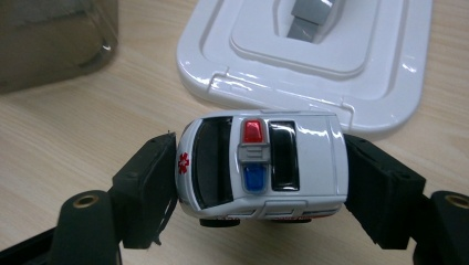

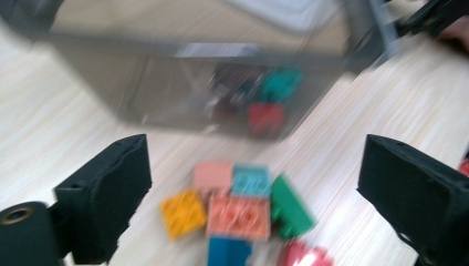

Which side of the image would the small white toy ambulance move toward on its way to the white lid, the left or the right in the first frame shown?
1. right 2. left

1.

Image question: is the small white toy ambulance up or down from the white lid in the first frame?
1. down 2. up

1.

